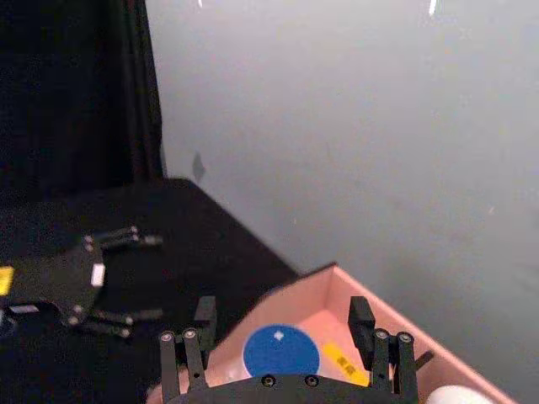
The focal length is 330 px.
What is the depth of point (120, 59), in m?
0.771
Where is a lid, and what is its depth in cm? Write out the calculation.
Location: (280, 354)
Opposite edges: (244, 351), (317, 348)
Span in pixels = sqrt((317 - 244)^2 + (351 - 348)^2) = 73 px
Real span ≈ 5.1 cm
Distance from the camera = focal length * real span / span in pixels = 330 * 5.1 / 73 = 23.1 cm
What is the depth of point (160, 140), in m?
0.912
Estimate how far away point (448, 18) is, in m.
0.265
